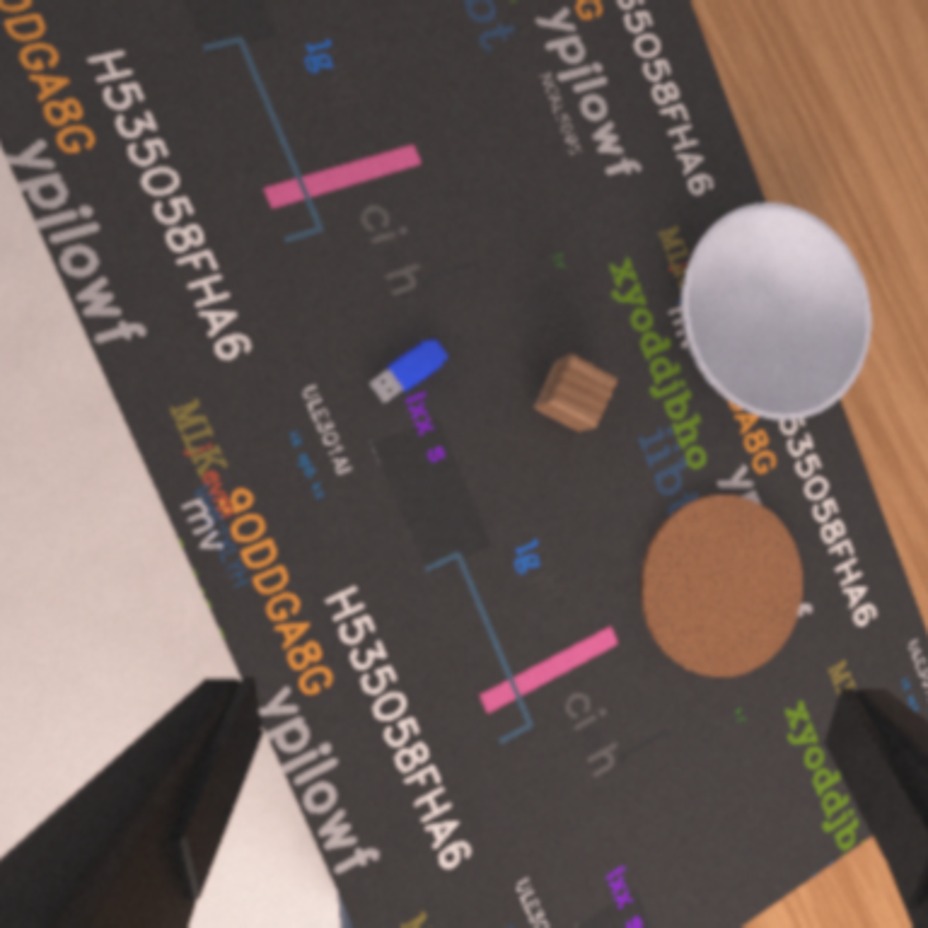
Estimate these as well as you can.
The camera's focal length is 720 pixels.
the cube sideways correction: 3.0 cm to the right.
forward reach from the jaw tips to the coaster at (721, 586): 24.8 cm.
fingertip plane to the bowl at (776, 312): 33.1 cm.
